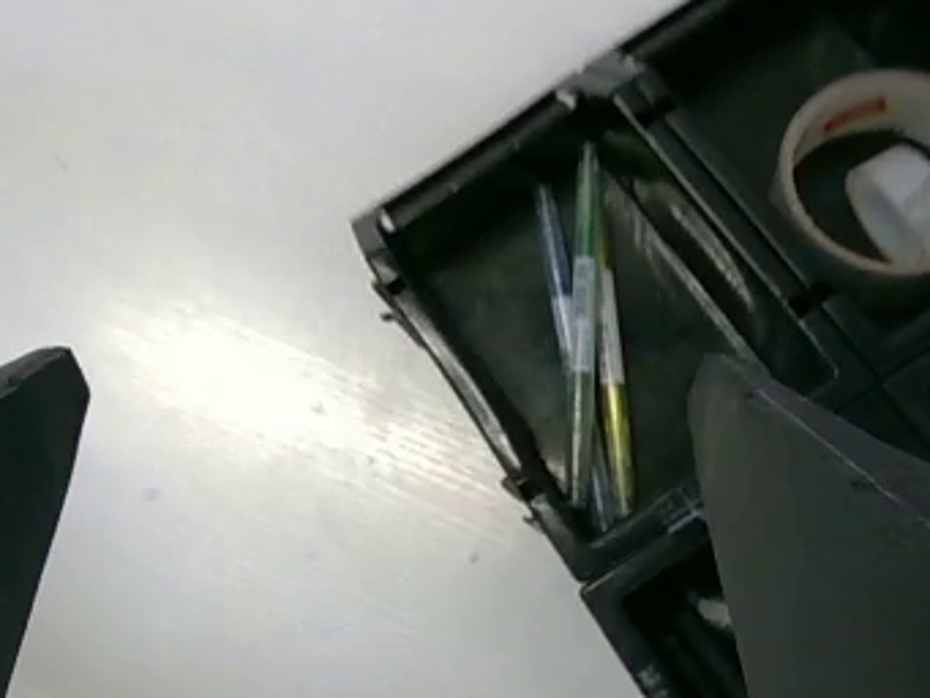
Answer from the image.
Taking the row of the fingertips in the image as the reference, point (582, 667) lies below it.
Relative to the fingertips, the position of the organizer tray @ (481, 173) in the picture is higher.
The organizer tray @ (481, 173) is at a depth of 17.6 inches.
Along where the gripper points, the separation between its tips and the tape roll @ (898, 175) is 7.7 inches.
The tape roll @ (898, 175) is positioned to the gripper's right.
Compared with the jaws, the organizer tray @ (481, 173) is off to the right.
